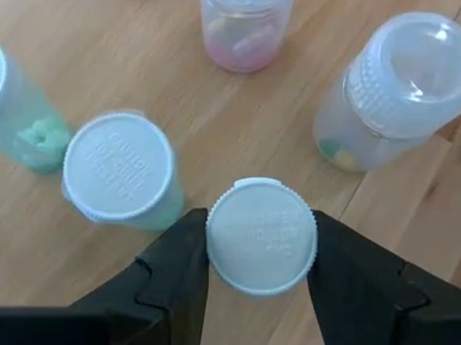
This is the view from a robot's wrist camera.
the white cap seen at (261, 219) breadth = 1.0 inches
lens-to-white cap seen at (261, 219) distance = 3.6 inches
